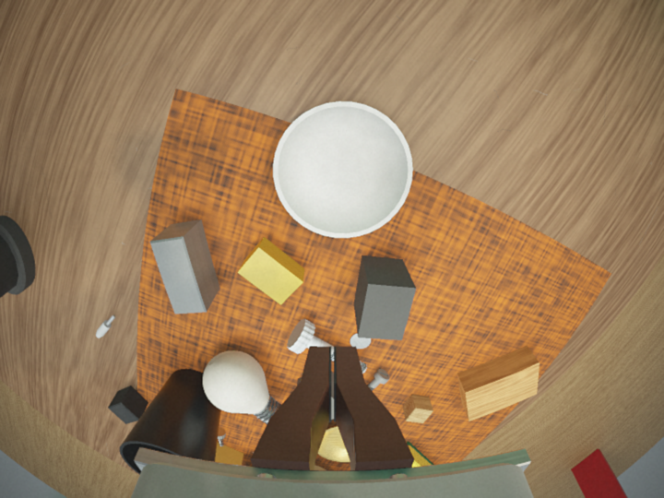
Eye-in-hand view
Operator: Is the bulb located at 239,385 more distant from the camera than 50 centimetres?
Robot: No
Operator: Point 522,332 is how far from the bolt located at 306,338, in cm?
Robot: Roughly 22 centimetres.
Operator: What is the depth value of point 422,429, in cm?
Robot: Point 422,429 sits about 35 centimetres away.
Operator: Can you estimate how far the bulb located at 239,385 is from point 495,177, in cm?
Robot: Close to 26 centimetres.
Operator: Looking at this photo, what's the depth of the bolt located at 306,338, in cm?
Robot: 26 centimetres or so.
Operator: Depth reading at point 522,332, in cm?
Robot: Roughly 29 centimetres from the viewpoint.
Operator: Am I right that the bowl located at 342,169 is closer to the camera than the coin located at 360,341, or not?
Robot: Yes
